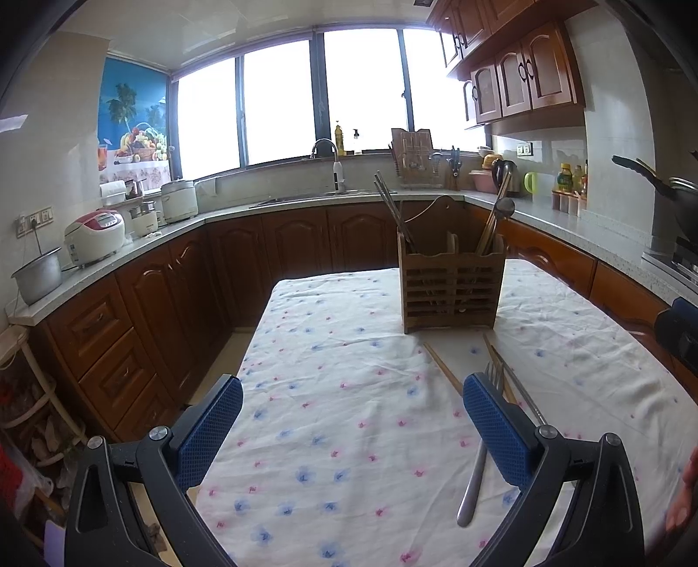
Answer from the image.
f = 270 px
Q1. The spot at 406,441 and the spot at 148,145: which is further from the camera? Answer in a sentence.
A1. Between the spot at 148,145 and the spot at 406,441, the one that lies farther from the camera is the spot at 148,145.

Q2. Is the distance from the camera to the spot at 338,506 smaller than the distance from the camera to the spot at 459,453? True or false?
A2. True.

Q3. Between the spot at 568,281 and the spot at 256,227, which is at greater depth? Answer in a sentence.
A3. Of the spot at 568,281 and the spot at 256,227, the camera is farther from the spot at 256,227.

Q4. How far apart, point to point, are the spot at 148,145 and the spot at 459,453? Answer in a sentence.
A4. Measured in 3D, the distance from the spot at 148,145 to the spot at 459,453 is 214.8 centimeters.

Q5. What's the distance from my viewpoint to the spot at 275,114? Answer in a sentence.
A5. From the viewpoint of this photo, the spot at 275,114 is 157.3 centimeters away.

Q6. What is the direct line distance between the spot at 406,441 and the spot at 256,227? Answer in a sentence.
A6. In the real scene, the spot at 406,441 and the spot at 256,227 are separated by 139.4 centimeters, point to point.

